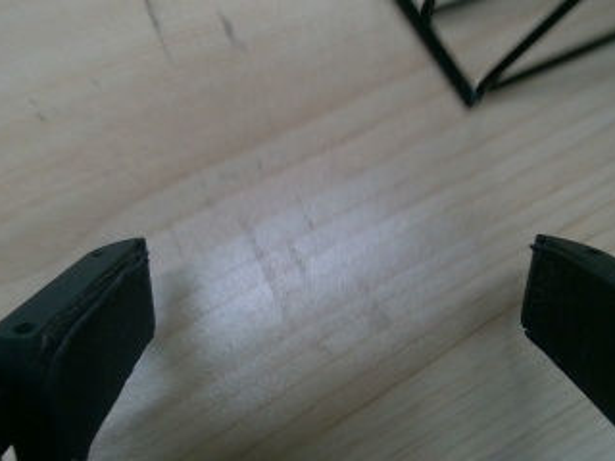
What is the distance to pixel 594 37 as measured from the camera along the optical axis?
0.14 meters

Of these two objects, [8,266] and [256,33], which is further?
[256,33]

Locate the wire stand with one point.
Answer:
[471,91]

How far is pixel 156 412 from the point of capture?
0.10 metres

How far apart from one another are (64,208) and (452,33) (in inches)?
5.21

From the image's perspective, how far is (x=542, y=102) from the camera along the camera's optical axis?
0.13 meters

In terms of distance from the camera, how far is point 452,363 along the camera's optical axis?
10.9 centimetres

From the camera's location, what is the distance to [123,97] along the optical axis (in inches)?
5.05

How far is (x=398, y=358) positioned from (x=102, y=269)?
7.5 centimetres

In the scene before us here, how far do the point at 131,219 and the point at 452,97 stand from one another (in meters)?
0.10

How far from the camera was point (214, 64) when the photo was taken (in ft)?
0.43

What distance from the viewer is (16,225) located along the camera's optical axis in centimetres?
11.6

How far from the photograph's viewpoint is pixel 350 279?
0.375 ft

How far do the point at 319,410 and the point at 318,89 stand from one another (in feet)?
0.31

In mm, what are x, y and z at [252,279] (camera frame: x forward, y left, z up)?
(114, 15, -13)

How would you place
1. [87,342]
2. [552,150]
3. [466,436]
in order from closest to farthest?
[87,342], [466,436], [552,150]

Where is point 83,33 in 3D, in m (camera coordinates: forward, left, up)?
(0.134, 0.074, 0.065)
